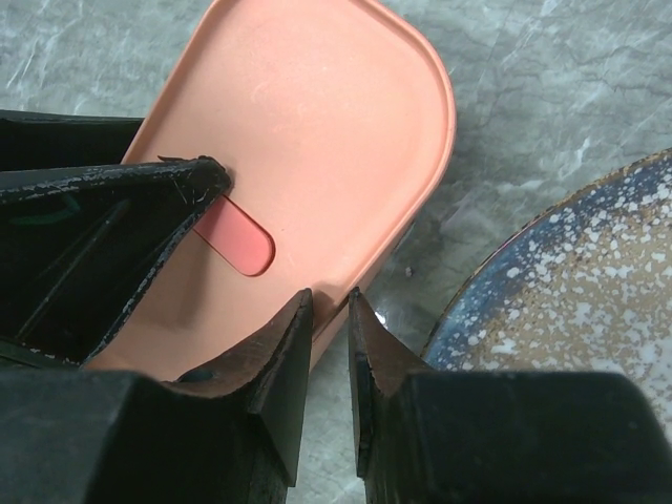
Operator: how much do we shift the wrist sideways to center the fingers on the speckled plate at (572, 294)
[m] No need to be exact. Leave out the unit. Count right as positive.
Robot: +0.10
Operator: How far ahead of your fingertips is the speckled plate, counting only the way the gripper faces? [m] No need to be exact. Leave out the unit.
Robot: 0.01
